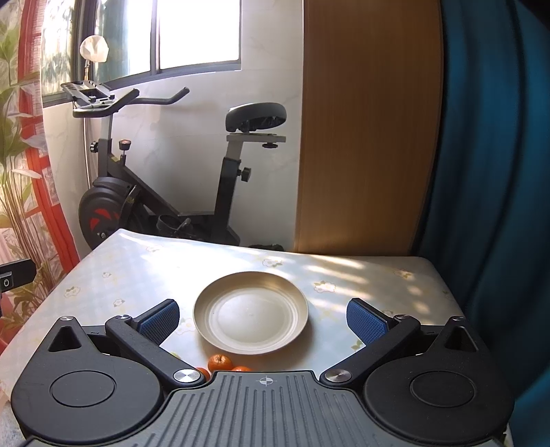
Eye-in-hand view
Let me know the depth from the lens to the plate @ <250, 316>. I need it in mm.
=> Relative to the camera, the plate @ <250, 316> sits at a depth of 438mm.
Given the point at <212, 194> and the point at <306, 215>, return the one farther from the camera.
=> Between the point at <212, 194> and the point at <306, 215>, the one lying at greater depth is the point at <212, 194>.
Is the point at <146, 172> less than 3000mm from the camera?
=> yes
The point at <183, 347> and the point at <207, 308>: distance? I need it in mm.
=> Between the point at <183, 347> and the point at <207, 308>, the distance is 90mm.
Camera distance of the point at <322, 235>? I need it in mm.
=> Seen from the camera, the point at <322, 235> lies at a depth of 622mm.
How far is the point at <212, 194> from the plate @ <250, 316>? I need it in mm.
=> Taking depth into account, the point at <212, 194> and the plate @ <250, 316> are 931mm apart.
